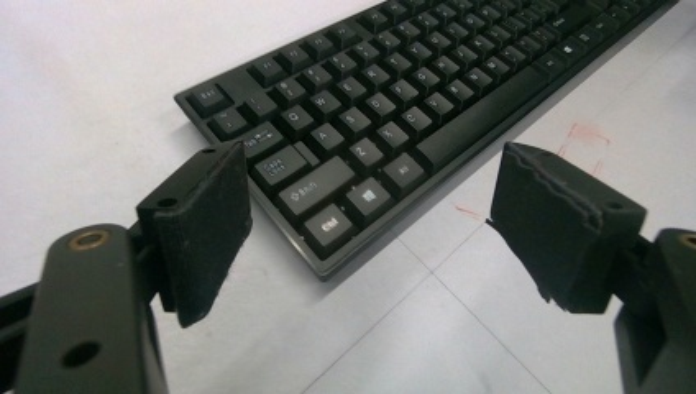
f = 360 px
- Could you tell me the width of the Ctrl key at <329, 229>?
a) 39 mm b) 20 mm
- b
